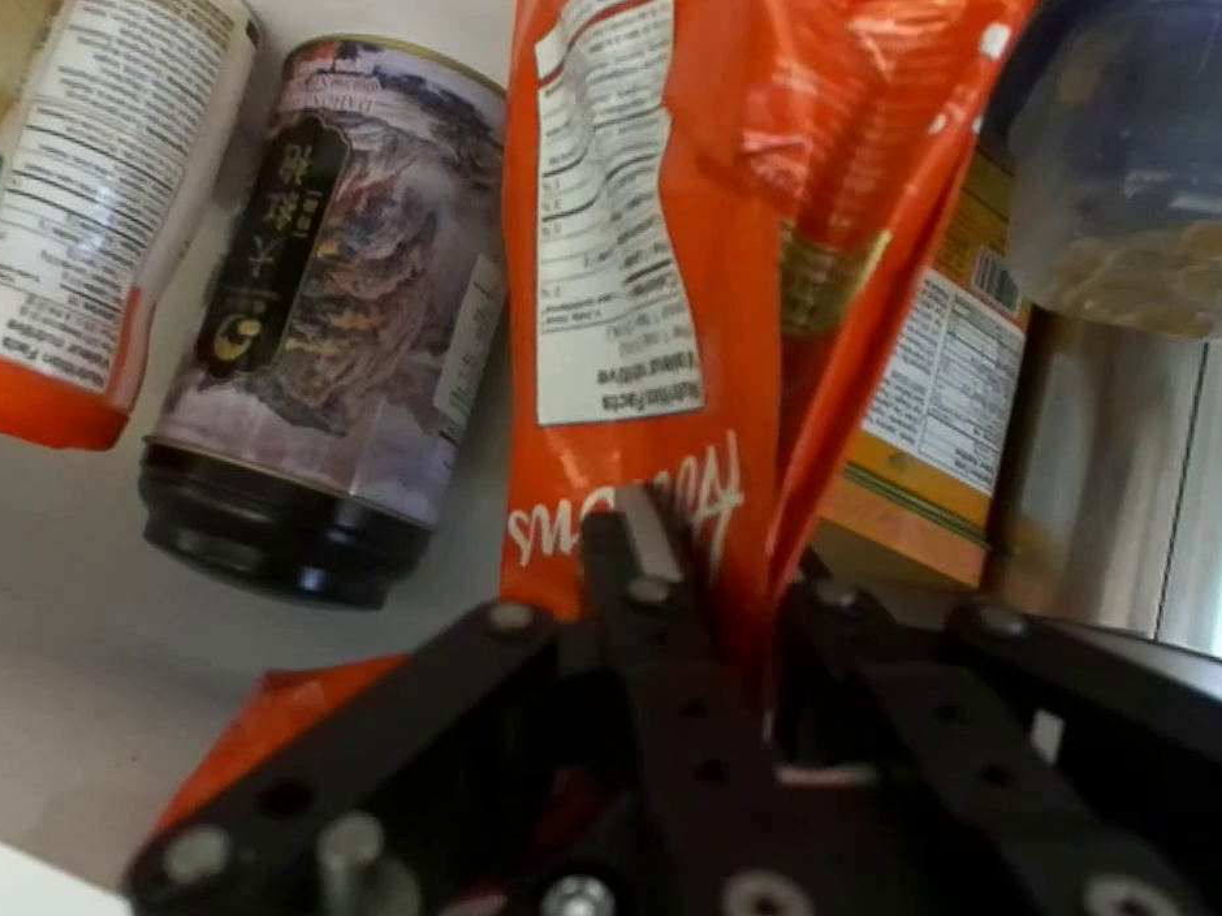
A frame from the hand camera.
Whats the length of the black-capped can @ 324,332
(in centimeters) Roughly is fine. 16 centimeters
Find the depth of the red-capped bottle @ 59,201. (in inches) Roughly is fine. 10 inches
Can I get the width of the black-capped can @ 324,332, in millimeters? 85 millimeters
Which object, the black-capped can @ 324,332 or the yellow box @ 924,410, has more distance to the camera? The black-capped can
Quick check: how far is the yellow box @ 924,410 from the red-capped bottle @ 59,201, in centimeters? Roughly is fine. 22 centimeters
